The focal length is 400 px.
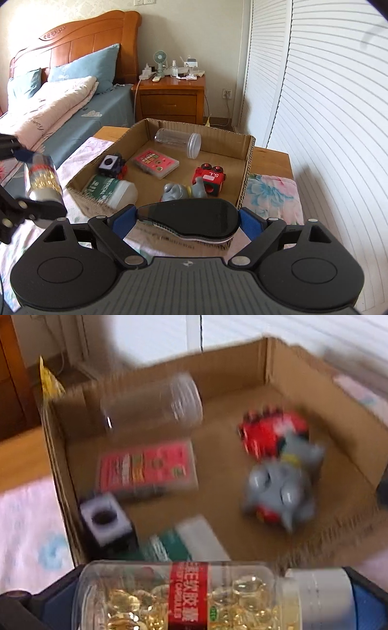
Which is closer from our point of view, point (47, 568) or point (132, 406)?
point (47, 568)

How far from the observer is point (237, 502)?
33.1cm

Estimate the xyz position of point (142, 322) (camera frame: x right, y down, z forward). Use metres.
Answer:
(-0.150, -0.429, 1.092)

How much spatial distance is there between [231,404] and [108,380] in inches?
5.31

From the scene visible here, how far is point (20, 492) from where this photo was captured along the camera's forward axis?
14.60 inches

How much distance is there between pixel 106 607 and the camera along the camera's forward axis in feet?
0.379

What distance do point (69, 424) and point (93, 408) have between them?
0.029 metres

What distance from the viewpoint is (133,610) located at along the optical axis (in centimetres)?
11.5

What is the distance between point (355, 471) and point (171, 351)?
0.792 m

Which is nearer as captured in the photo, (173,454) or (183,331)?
(173,454)

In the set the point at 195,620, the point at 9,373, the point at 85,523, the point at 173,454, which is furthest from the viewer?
the point at 9,373

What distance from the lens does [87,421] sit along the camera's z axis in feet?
1.277

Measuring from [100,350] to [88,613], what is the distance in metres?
1.436

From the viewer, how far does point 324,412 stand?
372 millimetres

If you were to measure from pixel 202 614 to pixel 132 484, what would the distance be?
0.231 m

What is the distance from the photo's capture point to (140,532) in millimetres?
313

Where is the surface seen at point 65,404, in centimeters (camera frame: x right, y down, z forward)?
(-12.3, -6.5, 36.7)

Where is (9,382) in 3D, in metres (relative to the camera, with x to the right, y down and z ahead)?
(-0.533, -0.258, 1.058)

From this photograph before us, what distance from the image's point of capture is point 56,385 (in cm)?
96.6

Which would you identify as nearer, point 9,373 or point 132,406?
point 132,406

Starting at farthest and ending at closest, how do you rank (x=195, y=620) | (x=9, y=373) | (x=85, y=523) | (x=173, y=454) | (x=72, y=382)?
1. (x=72, y=382)
2. (x=9, y=373)
3. (x=173, y=454)
4. (x=85, y=523)
5. (x=195, y=620)

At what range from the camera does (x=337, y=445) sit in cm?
36.7

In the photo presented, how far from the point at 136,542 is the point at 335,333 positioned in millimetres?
495
